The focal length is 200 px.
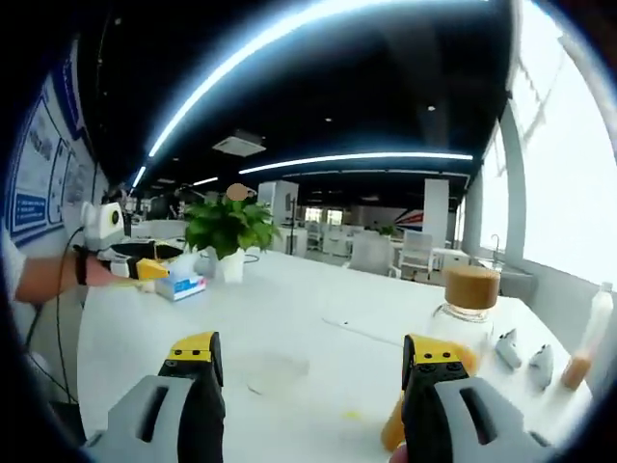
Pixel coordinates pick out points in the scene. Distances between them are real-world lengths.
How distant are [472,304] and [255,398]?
28.5cm

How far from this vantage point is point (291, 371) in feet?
0.939

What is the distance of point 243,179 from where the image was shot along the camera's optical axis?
18.041 ft

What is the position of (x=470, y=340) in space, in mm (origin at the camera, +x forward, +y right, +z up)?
(114, 123, -82)

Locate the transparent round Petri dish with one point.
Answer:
[273,371]

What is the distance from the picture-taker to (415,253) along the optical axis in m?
2.744

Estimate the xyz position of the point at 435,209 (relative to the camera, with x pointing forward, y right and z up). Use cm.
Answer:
(413.8, 272.4, 65.2)

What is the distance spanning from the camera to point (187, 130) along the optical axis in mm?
3103

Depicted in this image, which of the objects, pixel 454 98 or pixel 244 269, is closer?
pixel 244 269

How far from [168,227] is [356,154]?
366.5cm

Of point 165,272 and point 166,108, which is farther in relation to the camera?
point 166,108

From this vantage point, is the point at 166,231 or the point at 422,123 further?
the point at 422,123

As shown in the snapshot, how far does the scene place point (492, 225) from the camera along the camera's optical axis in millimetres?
2343

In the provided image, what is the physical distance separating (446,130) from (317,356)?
150.44 inches

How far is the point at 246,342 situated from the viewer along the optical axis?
35.0cm

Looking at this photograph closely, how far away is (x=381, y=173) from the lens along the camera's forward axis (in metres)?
4.778

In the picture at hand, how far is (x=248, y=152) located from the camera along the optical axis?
4.093 metres

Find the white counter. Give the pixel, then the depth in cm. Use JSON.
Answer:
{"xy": [318, 309], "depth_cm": 55.3}

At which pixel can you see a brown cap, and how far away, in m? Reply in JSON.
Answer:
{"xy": [471, 287], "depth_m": 0.115}

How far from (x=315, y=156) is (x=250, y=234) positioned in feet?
13.668
